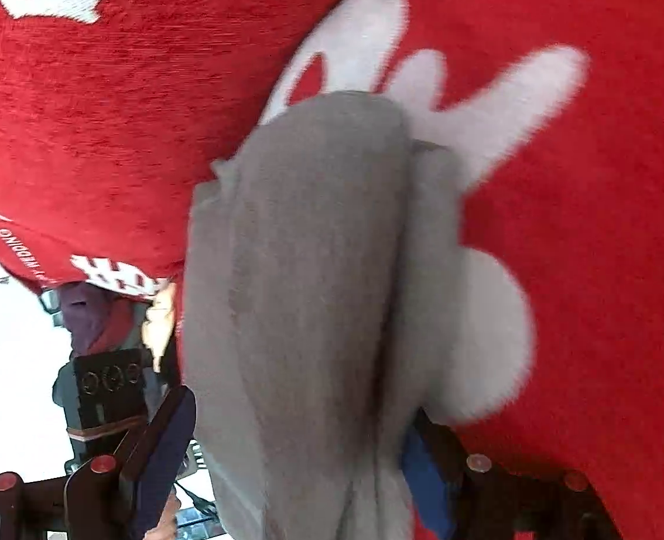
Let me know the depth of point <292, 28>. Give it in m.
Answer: It's about 0.144 m away.
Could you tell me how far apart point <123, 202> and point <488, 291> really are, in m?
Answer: Around 0.320 m.
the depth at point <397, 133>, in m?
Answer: Depth: 0.101 m.
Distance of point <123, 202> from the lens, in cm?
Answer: That's 29.5 cm.
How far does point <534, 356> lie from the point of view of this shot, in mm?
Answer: It's roughly 78 mm from the lens.
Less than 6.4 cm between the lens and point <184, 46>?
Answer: no
